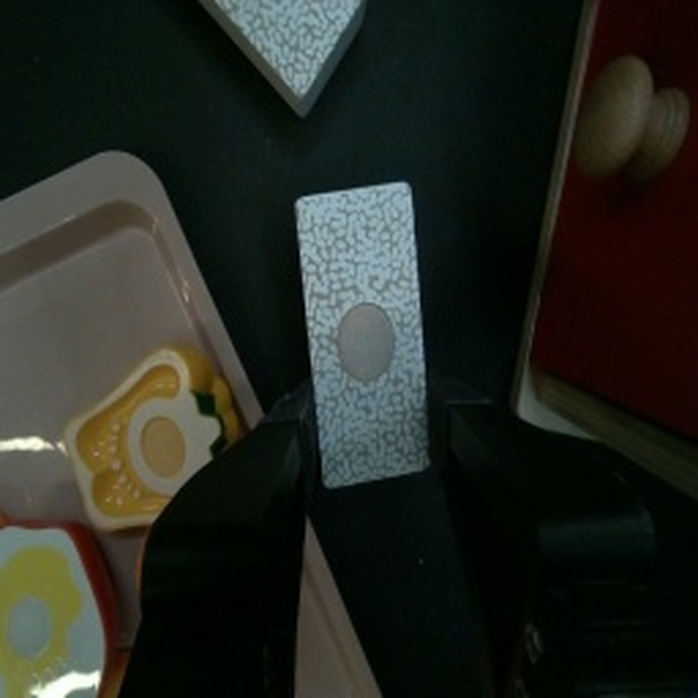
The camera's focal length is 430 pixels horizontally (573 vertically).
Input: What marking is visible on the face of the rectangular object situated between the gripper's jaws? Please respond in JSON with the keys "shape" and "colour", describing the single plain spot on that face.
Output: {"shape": "oval", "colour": "grey"}
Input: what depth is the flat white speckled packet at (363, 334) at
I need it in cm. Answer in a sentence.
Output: Relative to the camera, the flat white speckled packet at (363, 334) sits at a depth of 13 cm.
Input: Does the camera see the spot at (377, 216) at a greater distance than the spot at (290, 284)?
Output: no
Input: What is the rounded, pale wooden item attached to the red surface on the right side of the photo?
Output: It is a wooden knob.
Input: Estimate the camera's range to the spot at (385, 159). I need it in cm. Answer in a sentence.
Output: The spot at (385, 159) appears at a camera distance of 17 cm.
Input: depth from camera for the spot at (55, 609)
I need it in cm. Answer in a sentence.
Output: The z-distance from the camera to the spot at (55, 609) is 14 cm.
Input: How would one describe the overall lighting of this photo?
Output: The lighting is dim, leaving much of the scene dark.
